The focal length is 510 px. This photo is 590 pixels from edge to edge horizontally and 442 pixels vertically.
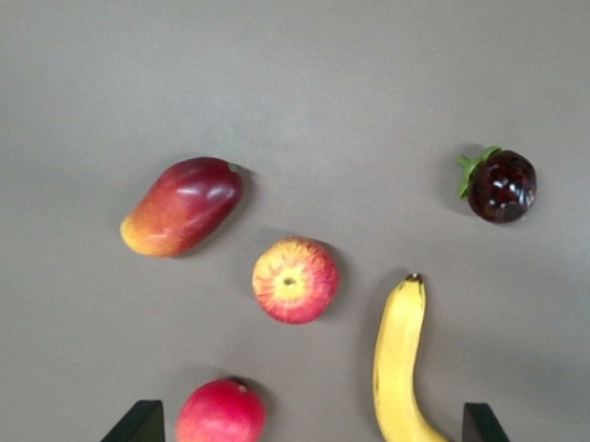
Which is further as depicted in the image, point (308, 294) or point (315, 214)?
point (315, 214)

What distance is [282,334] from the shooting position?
1.618 feet

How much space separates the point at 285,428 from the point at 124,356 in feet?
0.584

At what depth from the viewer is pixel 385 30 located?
0.457 metres

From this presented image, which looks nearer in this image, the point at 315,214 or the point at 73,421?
the point at 315,214

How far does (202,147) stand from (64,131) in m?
0.141

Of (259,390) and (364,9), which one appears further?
(259,390)

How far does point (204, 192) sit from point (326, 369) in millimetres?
205

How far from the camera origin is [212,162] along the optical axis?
453mm

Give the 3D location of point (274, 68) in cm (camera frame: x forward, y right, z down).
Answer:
(47.8, -1.8, -14.2)

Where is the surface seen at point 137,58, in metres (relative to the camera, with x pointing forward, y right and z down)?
(0.502, -0.148, -0.155)

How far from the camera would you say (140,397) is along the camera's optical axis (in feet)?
1.724

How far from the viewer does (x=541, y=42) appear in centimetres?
43.2

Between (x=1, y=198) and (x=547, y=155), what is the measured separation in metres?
0.532

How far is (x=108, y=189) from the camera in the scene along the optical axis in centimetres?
51.7

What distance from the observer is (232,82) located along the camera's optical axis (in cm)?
48.7

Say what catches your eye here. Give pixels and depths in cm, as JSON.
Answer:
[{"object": "red-yellow oval fruit", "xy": [183, 205], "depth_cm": 44.3}, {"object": "plain red pomegranate", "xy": [219, 424], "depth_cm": 44.3}, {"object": "apple", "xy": [295, 279], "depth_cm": 42.3}, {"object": "banana", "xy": [398, 376], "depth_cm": 43.3}, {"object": "dark purple round fruit", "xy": [497, 187], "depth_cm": 40.0}]

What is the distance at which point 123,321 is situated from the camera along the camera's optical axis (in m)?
0.523
